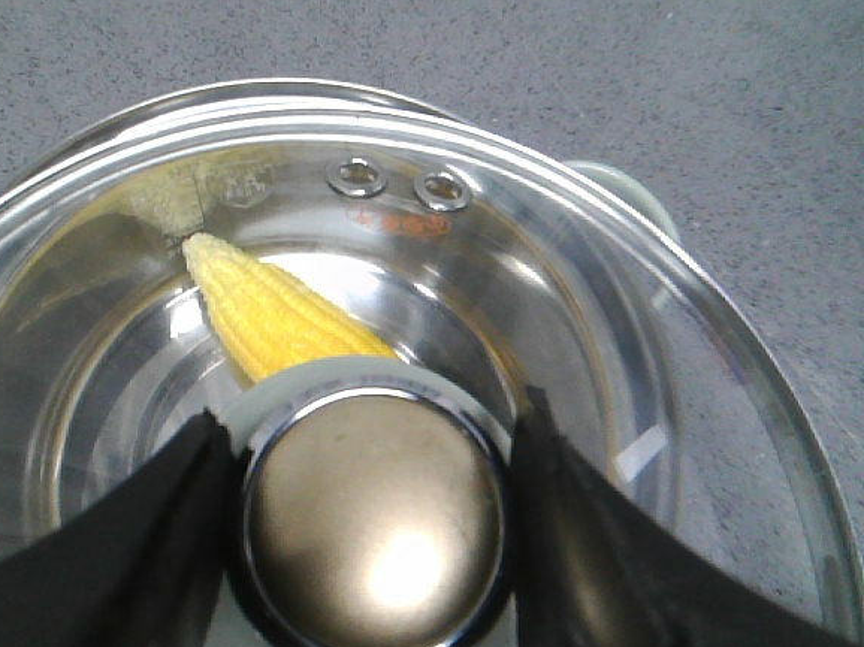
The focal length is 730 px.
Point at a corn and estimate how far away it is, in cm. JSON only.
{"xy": [274, 324], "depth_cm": 27.9}
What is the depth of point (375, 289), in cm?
30.4
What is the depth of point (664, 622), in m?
0.07
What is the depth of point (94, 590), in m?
0.07
